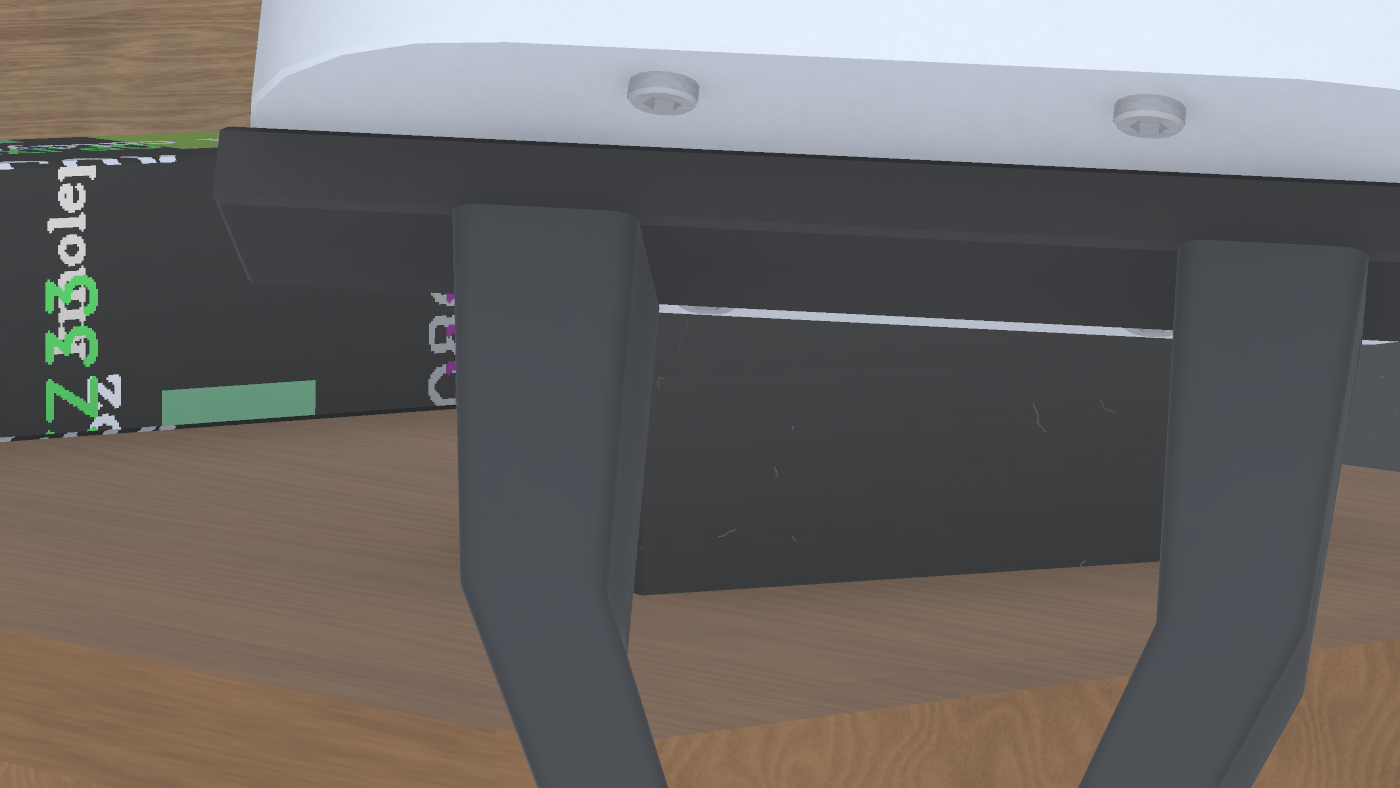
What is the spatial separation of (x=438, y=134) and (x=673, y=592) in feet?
1.131

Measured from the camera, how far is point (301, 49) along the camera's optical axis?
0.442 m

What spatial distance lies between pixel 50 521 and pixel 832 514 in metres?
0.118

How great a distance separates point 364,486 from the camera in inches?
35.29

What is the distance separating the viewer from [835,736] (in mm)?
698

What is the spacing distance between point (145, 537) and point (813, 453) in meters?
0.098

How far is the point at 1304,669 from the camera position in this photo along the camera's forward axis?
444mm

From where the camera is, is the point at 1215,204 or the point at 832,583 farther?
the point at 832,583

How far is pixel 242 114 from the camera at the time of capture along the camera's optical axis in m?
4.326

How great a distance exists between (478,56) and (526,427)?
2.7 centimetres

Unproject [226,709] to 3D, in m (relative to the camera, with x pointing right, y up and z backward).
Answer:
(-0.055, -0.036, -0.724)

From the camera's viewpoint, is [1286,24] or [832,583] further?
[832,583]

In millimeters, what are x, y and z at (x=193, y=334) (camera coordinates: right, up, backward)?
(-78, 9, -962)

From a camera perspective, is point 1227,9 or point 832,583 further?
point 832,583

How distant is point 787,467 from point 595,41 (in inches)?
14.51

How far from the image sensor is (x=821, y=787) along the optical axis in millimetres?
697

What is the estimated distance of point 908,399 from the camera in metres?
0.806

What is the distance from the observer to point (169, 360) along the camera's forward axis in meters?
0.960

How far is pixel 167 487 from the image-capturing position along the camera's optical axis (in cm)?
89.3

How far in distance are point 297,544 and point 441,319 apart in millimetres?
158

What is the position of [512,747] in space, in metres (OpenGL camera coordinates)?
(-0.020, -0.039, -0.684)
